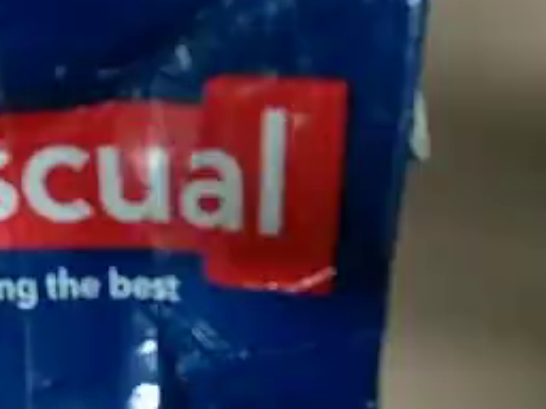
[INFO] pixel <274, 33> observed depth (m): 0.072
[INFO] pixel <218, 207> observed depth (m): 0.073
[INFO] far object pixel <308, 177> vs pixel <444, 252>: pixel <444, 252>
